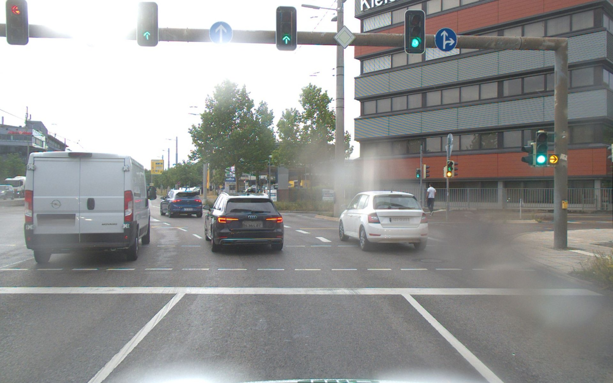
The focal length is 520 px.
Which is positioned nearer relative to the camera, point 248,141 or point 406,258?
point 406,258

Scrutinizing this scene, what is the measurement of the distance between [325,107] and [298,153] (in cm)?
477

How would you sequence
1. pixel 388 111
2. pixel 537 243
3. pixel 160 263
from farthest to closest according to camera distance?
pixel 388 111
pixel 537 243
pixel 160 263

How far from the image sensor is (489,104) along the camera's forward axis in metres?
42.4

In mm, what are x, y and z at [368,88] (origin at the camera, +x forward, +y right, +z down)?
(51289, 5722, -9452)

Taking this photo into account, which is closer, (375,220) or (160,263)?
(160,263)

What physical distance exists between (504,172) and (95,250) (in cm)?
3730

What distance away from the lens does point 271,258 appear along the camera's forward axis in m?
11.5

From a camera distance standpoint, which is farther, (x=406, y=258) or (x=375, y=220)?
(x=375, y=220)

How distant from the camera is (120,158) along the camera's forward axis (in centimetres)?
1011

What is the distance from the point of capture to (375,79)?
50.6 metres

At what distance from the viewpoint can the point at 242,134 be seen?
42191mm

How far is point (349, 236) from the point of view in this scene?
14.9 meters

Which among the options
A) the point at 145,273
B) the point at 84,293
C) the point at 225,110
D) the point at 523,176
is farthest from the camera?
the point at 225,110

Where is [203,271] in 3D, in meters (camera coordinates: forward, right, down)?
(9.70, -2.02, 1.49)

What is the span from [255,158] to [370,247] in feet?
106

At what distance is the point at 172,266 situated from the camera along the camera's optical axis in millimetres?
10300

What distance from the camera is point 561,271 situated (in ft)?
32.2

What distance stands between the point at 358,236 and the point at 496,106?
32232 mm

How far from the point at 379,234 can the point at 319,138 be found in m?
24.2

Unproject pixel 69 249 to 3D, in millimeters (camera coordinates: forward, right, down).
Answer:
(9808, -4611, 1101)

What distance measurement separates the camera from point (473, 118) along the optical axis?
43.5 meters

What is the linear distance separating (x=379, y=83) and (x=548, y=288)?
43.8 m
